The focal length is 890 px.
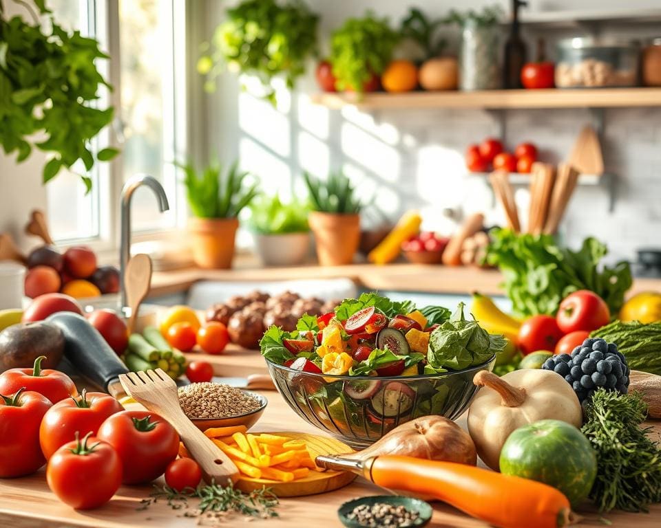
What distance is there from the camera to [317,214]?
14.4 feet

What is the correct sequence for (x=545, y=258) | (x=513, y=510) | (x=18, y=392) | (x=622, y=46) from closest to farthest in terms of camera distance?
(x=513, y=510) → (x=18, y=392) → (x=545, y=258) → (x=622, y=46)

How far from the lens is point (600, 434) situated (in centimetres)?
121

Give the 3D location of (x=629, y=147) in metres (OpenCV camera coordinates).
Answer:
(1.42, -0.56, 4.23)

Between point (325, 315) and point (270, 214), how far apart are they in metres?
3.05

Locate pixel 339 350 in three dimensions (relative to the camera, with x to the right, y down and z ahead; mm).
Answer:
(13, 127, 1309)

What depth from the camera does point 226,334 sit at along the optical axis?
89.2 inches

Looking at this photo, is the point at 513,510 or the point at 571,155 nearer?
the point at 513,510

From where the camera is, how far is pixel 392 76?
171 inches

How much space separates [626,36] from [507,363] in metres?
2.71

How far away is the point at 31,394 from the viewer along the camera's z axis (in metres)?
1.36

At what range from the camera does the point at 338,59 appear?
436cm

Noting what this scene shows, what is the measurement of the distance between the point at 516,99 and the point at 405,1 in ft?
2.89

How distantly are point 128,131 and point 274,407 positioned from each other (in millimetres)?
2890

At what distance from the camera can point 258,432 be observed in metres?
1.51

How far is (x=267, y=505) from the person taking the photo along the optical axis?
46.6 inches

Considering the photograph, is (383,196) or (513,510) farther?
(383,196)

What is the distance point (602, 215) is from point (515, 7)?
108 cm

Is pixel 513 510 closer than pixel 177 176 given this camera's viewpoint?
Yes

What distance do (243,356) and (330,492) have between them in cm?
100

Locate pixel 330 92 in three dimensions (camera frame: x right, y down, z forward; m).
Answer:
(0.00, -0.89, 4.59)

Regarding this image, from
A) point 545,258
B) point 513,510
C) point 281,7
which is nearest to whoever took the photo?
point 513,510

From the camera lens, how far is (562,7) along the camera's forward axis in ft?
13.9
